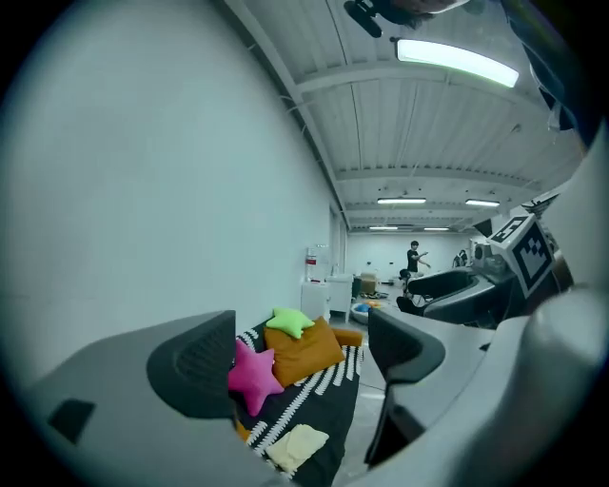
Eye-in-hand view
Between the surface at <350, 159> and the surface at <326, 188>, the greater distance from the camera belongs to the surface at <326, 188>.
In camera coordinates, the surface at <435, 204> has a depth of 3.38 metres.
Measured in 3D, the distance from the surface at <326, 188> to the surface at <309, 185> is 1.08 metres.
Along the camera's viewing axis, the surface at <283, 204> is 1.28 metres out.
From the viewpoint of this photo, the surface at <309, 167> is 1.95 metres away.
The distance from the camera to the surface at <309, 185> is 1.93 metres.
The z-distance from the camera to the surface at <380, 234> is 4.87 metres.
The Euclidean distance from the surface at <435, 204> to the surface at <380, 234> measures 2.08 metres.
